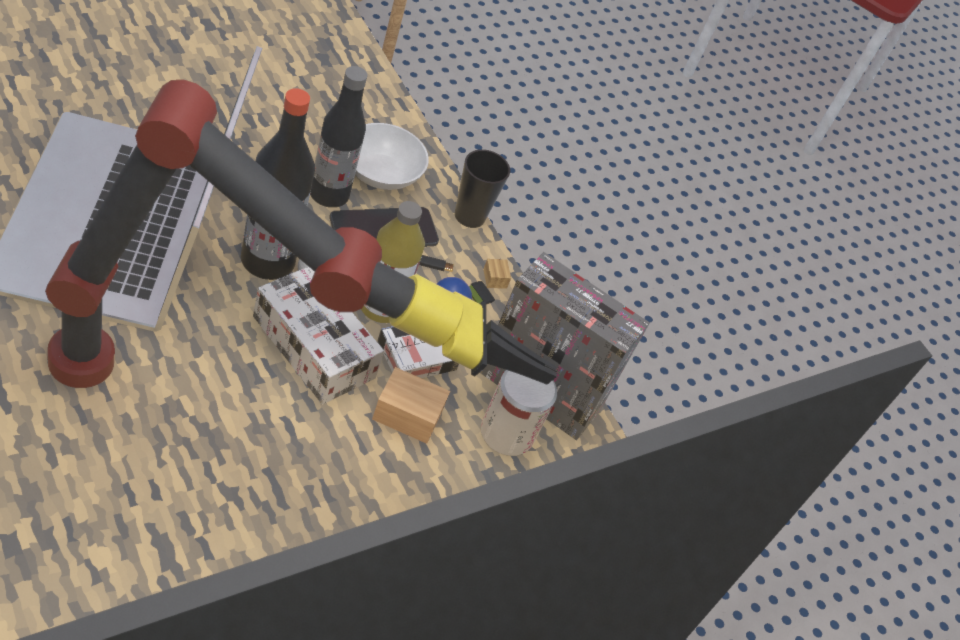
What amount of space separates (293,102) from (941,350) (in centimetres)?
194.7

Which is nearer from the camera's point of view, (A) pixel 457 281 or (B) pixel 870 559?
(A) pixel 457 281

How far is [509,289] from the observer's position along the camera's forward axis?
1.821m

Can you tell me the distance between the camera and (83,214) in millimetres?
1697

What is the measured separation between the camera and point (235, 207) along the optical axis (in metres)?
1.788

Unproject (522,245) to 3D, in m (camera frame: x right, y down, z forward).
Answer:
(0.095, -0.166, 2.797)

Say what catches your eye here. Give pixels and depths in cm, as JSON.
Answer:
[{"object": "bottle", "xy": [294, 175], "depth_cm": 157.9}, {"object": "laptop", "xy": [73, 203], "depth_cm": 170.4}]

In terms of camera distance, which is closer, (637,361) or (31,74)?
(31,74)

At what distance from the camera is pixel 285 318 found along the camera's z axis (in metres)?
1.608

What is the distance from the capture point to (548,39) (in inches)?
129.53

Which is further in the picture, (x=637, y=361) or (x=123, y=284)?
(x=637, y=361)

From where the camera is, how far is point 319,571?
36.66 inches

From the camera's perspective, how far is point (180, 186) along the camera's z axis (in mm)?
1770

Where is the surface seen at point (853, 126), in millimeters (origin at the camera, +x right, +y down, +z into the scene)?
(1007, -522, 3386)

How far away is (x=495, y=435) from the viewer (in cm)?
161.3

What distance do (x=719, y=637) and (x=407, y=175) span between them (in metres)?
1.047

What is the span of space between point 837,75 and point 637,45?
599 mm

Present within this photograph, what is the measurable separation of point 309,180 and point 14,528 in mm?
547
